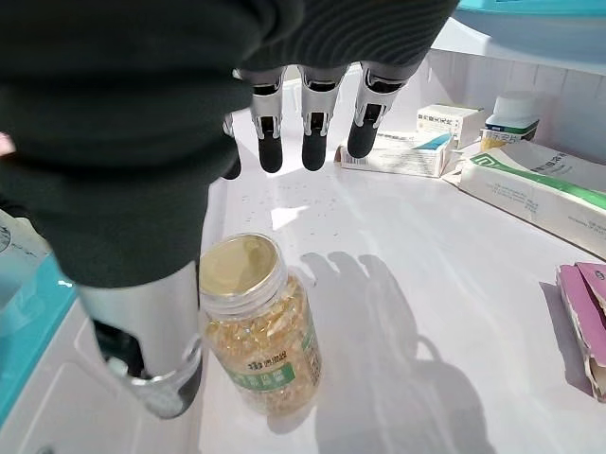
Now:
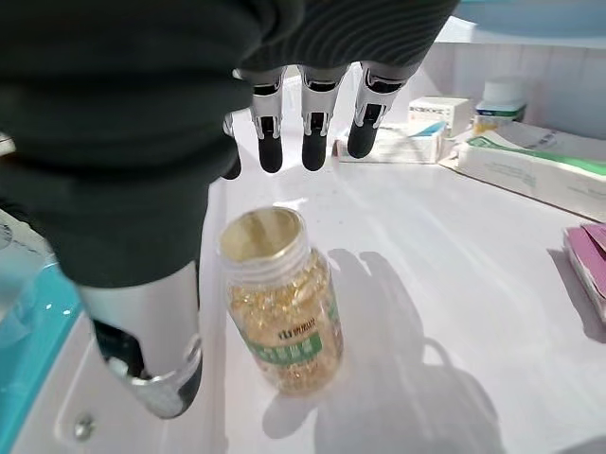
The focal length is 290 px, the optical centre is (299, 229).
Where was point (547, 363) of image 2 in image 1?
[522, 406]
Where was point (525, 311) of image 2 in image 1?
[507, 348]
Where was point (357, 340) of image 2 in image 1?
[336, 364]
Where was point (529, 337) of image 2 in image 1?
[508, 376]
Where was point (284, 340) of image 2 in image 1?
[255, 370]
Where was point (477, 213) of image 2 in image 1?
[474, 236]
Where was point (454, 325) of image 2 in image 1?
[434, 357]
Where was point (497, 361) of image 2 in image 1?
[472, 399]
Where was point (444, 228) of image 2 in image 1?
[438, 250]
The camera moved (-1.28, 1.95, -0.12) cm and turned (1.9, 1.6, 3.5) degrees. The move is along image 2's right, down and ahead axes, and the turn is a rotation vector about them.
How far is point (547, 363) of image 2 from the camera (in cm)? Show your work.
In image 1: (522, 406)
Lens distortion: small
Corrected for the turn = (522, 406) rotated by (-1.9, -1.6, -3.5) degrees = (524, 402)
Shift in y = 402 - 363 = 39 px
Pixels from centre = 402 - 229 = 173 px
Depth = (focal length * move down - pixels from centre * move ahead) / shift = (290 * 1.95 - 173 * (-0.12)) / 39 = (565.5 - (-20.76)) / 39 = 586.26 / 39 = 15.0 cm
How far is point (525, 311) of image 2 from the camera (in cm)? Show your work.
In image 1: (507, 348)
Lens distortion: small
Corrected for the turn = (507, 348) rotated by (-1.9, -1.6, -3.5) degrees = (505, 344)
Shift in y = 344 - 311 = 33 px
Pixels from centre = 344 - 229 = 115 px
Depth = (focal length * move down - pixels from centre * move ahead) / shift = (290 * 1.95 - 115 * (-0.12)) / 33 = (565.5 - (-13.8)) / 33 = 579.3 / 33 = 17.6 cm
